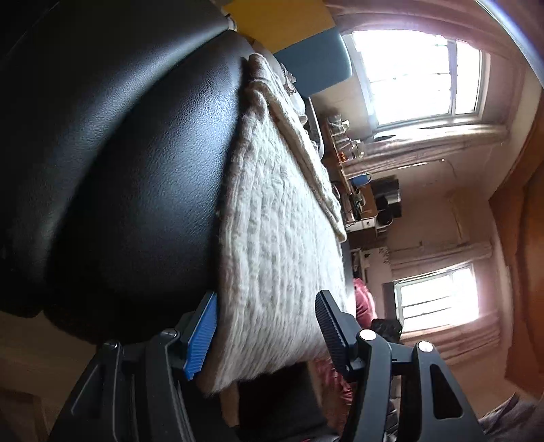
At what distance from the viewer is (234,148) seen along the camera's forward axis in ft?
0.58

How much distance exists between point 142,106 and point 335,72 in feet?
4.14

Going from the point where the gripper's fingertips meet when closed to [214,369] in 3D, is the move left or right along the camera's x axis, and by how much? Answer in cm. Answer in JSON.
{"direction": "left", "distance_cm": 3.3}

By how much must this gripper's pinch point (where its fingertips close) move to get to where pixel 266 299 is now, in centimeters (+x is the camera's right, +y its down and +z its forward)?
(-0.1, 1.1, 2.0)

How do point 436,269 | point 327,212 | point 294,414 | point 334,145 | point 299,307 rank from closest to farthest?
1. point 299,307
2. point 294,414
3. point 327,212
4. point 334,145
5. point 436,269

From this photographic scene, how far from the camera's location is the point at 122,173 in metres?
0.08

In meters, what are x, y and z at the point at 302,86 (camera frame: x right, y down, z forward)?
(0.194, -0.853, 0.941)

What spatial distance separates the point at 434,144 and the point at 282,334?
83.24 inches

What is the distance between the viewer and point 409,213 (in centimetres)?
261.3

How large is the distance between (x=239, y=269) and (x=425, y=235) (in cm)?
332.3

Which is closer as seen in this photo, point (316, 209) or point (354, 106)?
point (316, 209)

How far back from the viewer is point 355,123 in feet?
4.94

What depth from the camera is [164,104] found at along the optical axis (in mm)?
107

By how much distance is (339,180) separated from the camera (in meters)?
1.62

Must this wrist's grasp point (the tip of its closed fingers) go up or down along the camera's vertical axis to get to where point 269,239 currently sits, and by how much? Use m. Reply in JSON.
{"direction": "up", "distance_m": 0.033}

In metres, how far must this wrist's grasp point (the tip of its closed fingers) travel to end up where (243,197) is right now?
0.07

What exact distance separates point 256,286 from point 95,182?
11.8 cm

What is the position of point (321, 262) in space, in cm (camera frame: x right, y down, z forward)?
(8.7, 4.1, 32.9)

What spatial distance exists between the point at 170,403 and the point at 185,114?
0.538 feet

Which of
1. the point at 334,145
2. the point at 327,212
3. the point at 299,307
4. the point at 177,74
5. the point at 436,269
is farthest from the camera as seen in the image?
the point at 436,269

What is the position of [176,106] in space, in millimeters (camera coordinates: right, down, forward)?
(-65, -93, 117)

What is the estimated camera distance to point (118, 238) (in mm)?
75

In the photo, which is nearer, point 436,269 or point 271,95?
point 271,95

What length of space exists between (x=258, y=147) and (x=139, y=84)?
0.12 metres

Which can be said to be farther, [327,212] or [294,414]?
[327,212]

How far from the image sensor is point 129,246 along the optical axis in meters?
0.08

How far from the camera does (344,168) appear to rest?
176.1 centimetres
